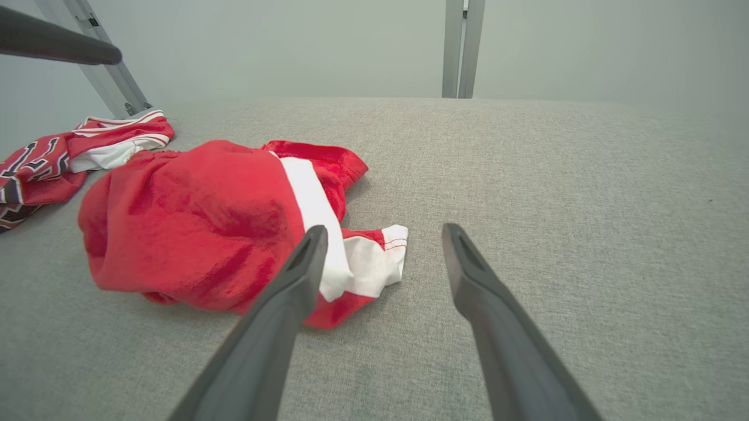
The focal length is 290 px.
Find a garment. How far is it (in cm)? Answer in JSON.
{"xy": [196, 217], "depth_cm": 18.3}
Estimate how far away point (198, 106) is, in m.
0.496
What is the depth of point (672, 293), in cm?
17.9
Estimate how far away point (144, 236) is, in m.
0.176
